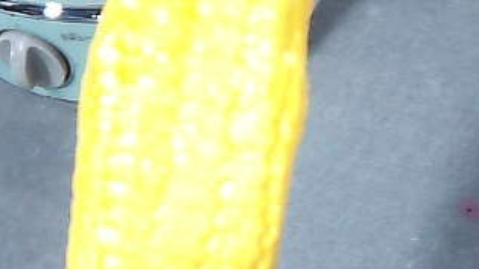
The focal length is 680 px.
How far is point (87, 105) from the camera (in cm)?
11.1
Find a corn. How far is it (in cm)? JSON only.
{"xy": [186, 170], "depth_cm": 10.8}
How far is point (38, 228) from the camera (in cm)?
40.8
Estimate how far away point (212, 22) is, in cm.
10.6
